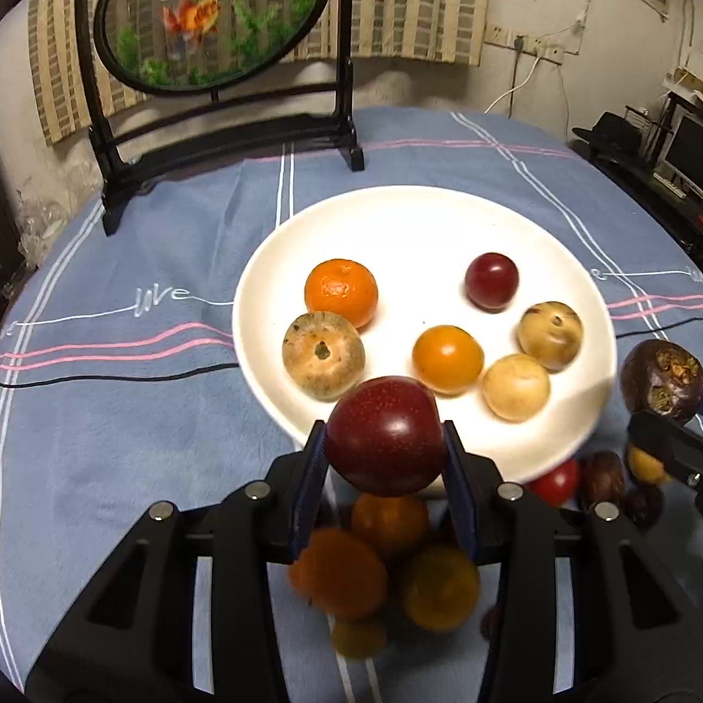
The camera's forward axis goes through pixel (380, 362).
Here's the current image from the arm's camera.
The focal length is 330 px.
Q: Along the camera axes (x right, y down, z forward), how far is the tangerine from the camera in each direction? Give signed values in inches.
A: -0.9, -1.1, 7.4
